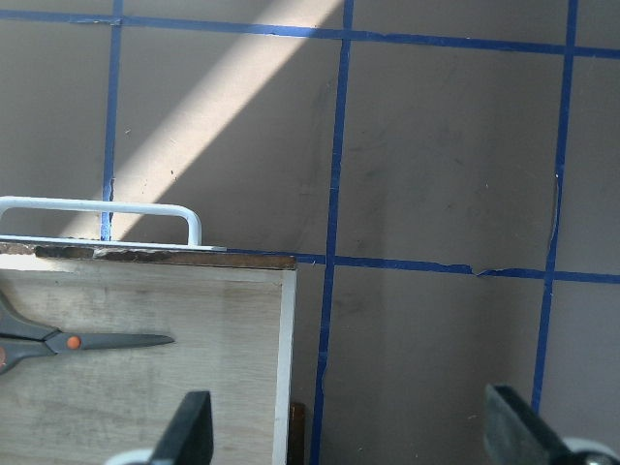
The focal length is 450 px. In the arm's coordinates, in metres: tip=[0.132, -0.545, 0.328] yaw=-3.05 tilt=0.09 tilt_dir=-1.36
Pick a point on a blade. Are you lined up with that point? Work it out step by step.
Blade: pixel (63, 343)
Going straight down, the gripper lands at: (328, 286)
Offset right in the image ≈ -0.218 m
Offset up in the image ≈ -0.028 m
Image right, in the arm's axes = (cos(yaw), sin(yaw)) = (cos(-3.05), sin(-3.05)) = (-0.996, -0.091)
Image up, in the arm's axes = (-sin(yaw), cos(yaw)) = (0.091, -0.996)
Move = offset right × image right + offset up × image up = -0.218 × (-0.996, -0.091) + (-0.028) × (0.091, -0.996) = (0.215, 0.048) m
Goal = tip + move = (0.132, -0.545) + (0.215, 0.048) = (0.347, -0.497) m
Distance to move = √(0.215² + 0.048²) = 0.220 m
Lined up (within 0.02 m)? 0.220 ≥ 0.02, so no
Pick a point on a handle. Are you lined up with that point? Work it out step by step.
Handle: pixel (7, 202)
Going straight down, the gripper lands at: (328, 286)
Offset right in the image ≈ -0.261 m
Offset up in the image ≈ 0.087 m
Image right, in the arm's axes = (cos(yaw), sin(yaw)) = (cos(-3.05), sin(-3.05)) = (-0.996, -0.091)
Image up, in the arm's axes = (-sin(yaw), cos(yaw)) = (0.091, -0.996)
Move = offset right × image right + offset up × image up = -0.261 × (-0.996, -0.091) + 0.087 × (0.091, -0.996) = (0.268, -0.063) m
Goal = tip + move = (0.132, -0.545) + (0.268, -0.063) = (0.400, -0.608) m
Distance to move = √(0.268² + (-0.063)²) = 0.275 m
Lined up (within 0.02 m)? 0.275 ≥ 0.02, so no
